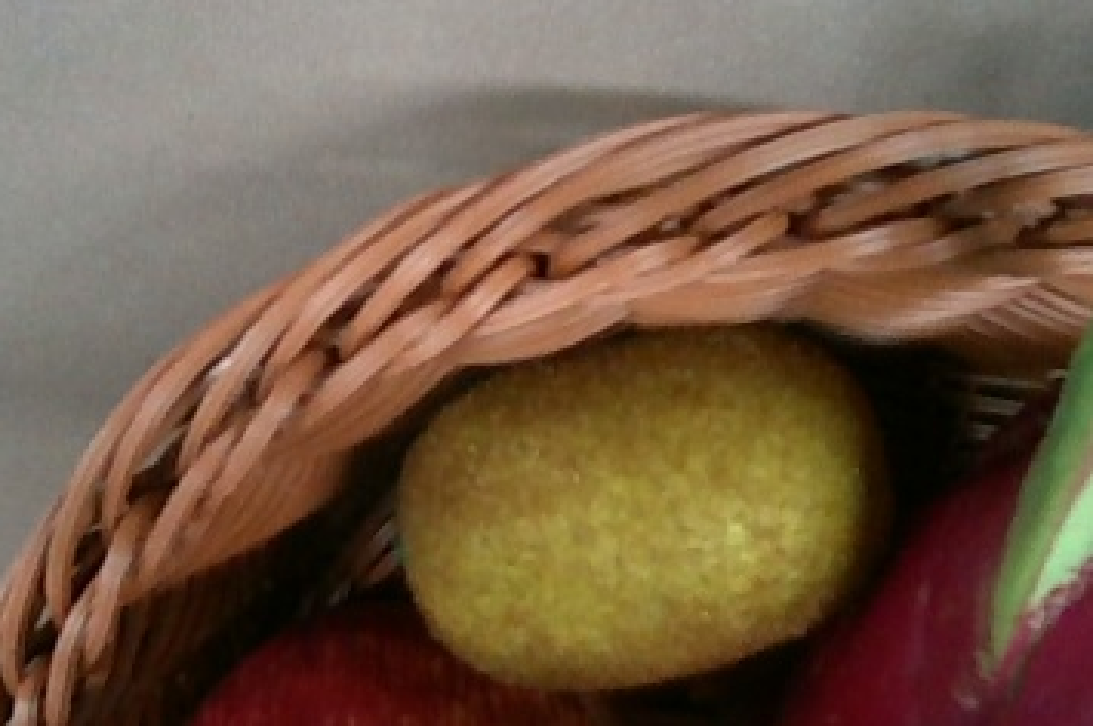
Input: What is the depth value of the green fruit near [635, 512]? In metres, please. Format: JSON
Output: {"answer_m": 0.143}
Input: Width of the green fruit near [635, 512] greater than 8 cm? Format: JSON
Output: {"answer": false}
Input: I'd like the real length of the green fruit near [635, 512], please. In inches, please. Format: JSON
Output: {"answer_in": 2.5}
